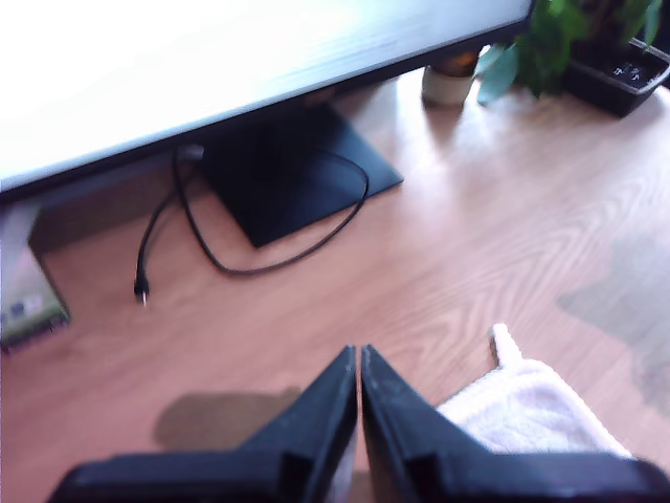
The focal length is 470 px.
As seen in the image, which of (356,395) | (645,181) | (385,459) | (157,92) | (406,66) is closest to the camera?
(385,459)

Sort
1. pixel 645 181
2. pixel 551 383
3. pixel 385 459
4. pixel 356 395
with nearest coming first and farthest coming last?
1. pixel 385 459
2. pixel 356 395
3. pixel 551 383
4. pixel 645 181

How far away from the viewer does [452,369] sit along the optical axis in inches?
15.09

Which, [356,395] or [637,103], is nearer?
[356,395]

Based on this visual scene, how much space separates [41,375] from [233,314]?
146 millimetres

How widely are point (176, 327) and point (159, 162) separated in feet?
0.679

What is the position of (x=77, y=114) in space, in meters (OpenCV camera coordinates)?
(-0.173, -0.093, 0.311)

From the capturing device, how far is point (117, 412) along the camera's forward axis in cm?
34.3

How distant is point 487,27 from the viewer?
48.8 cm

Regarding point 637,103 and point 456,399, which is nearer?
point 456,399

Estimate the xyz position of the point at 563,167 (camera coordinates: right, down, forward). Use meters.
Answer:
(0.256, -0.104, 0.551)

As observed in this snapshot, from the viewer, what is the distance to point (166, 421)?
341mm

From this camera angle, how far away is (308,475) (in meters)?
0.070

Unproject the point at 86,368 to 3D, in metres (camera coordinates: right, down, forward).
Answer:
(-0.194, 0.084, 0.362)

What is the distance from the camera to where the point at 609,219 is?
50.3cm

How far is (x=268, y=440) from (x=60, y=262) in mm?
413

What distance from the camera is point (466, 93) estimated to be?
605mm

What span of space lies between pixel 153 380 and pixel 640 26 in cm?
66.9

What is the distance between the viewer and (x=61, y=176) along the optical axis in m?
0.332

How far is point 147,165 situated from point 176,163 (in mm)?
31

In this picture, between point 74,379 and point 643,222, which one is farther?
point 643,222

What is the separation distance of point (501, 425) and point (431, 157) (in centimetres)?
30.6

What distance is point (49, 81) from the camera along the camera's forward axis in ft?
0.945
